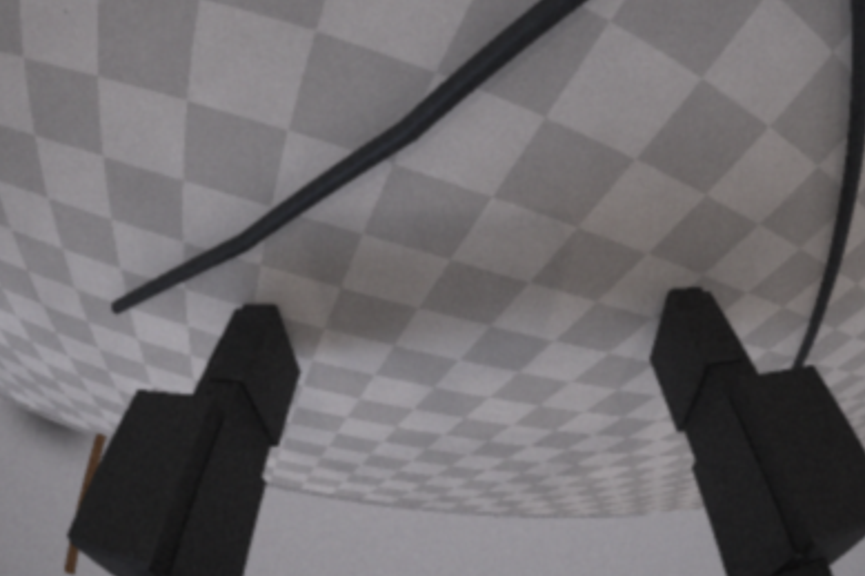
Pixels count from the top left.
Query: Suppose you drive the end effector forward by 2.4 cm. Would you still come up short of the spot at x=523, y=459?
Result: yes
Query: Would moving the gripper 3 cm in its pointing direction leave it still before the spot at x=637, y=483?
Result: yes
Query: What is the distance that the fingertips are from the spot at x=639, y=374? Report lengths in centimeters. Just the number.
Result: 6.6
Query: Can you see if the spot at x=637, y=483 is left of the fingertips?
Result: no
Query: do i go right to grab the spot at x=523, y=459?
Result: yes
